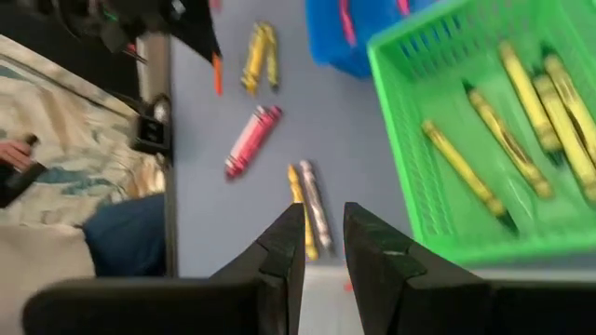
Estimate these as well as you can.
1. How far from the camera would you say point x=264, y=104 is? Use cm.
The depth is 34.5 cm.
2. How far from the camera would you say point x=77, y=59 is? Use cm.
The depth is 199.9 cm.
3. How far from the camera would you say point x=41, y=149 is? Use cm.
The depth is 159.2 cm.
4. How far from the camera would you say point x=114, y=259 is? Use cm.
The depth is 72.7 cm.
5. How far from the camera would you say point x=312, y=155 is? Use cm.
The depth is 28.9 cm.
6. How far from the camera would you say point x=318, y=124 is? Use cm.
The depth is 29.3 cm.
